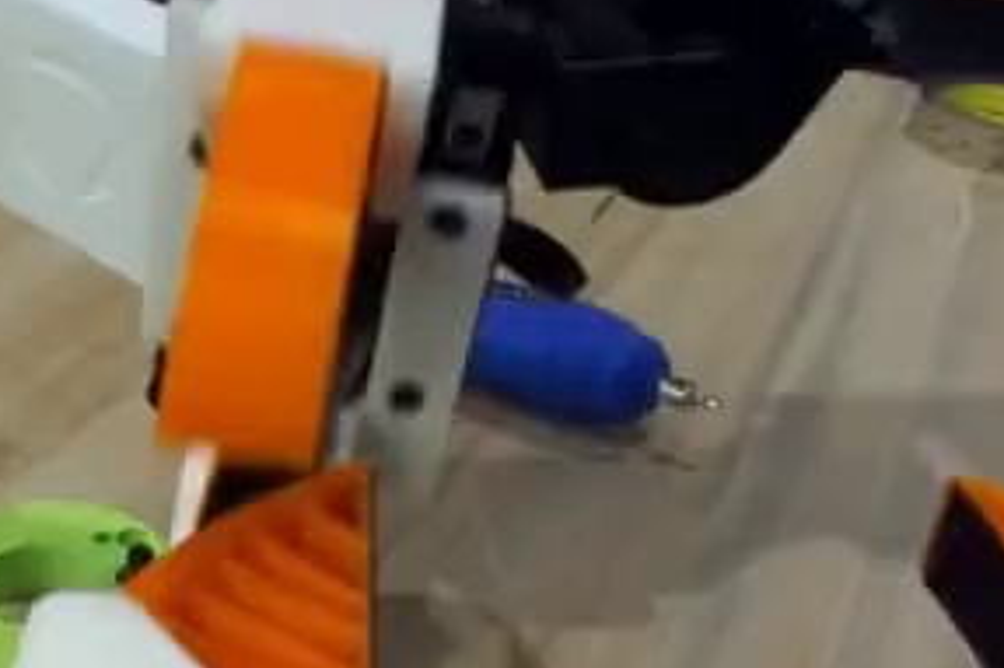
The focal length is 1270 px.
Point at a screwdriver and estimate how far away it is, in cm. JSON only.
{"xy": [564, 358], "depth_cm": 49.2}
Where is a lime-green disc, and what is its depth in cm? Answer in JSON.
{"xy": [22, 550], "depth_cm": 40.5}
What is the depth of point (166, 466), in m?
0.479
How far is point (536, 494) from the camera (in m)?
0.475
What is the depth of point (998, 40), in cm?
201.6
